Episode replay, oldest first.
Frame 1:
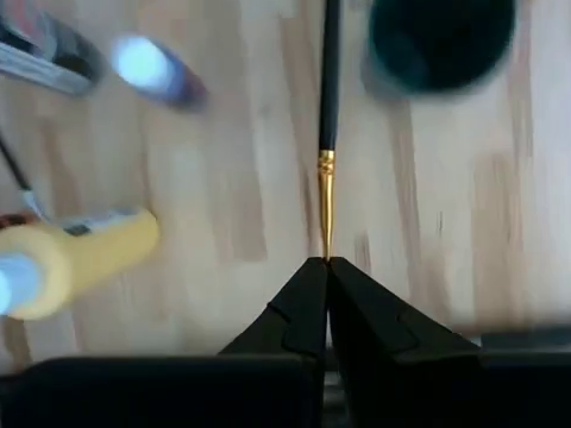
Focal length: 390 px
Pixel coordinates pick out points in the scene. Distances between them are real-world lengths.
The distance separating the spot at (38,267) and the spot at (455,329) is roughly 31.5 cm.
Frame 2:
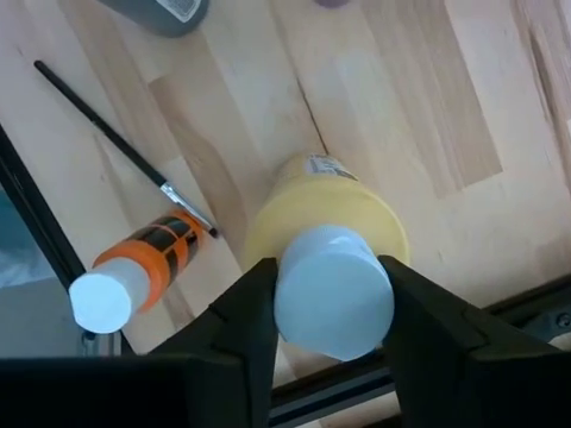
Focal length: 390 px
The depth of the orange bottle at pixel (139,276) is 17.2 cm.
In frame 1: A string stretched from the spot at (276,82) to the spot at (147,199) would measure 14.8 cm.
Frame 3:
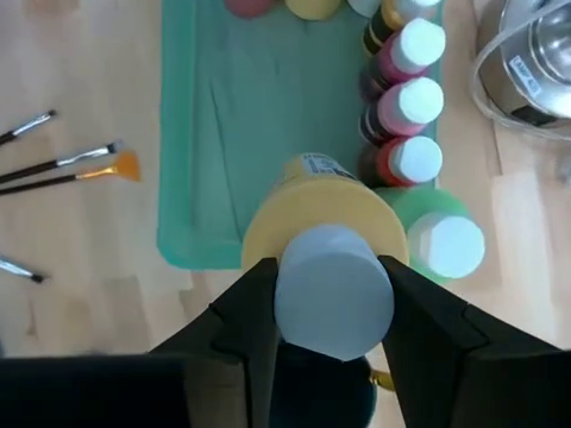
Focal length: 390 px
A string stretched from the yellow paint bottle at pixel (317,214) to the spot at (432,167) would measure 14.3 cm.
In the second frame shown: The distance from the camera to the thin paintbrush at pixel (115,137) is 24.1 cm.
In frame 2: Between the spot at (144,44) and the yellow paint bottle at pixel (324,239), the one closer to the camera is the yellow paint bottle at pixel (324,239).
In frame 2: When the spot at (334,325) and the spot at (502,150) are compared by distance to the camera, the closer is the spot at (334,325).
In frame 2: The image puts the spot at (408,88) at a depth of 22.6 cm.
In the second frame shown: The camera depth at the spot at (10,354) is 129.4 cm.
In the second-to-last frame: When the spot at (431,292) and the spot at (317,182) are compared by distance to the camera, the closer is the spot at (431,292).
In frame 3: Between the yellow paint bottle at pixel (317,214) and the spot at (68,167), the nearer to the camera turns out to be the yellow paint bottle at pixel (317,214).
